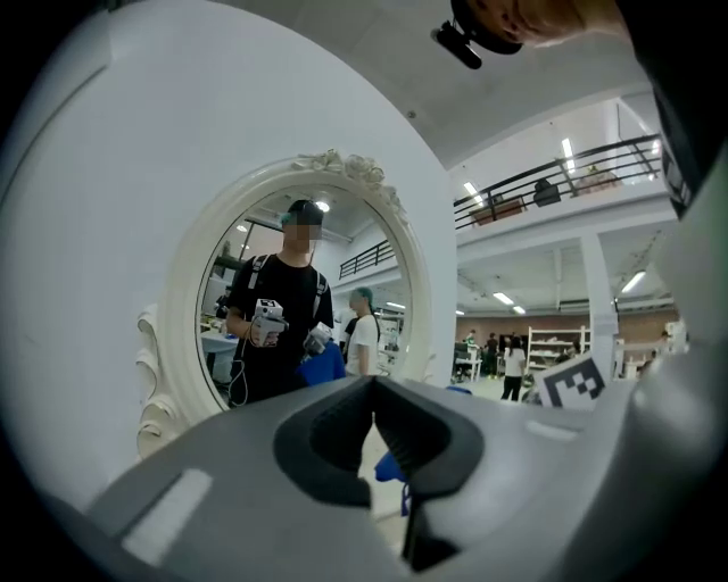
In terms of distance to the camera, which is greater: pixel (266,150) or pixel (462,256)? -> Pixel (462,256), it's more distant.
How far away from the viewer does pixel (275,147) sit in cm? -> I'd say 25.9 cm.
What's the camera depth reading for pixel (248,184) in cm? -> Looks like 22.4 cm.
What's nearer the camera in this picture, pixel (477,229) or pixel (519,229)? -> The closer one is pixel (519,229).
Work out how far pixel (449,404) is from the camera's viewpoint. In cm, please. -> It's about 6.5 cm away.
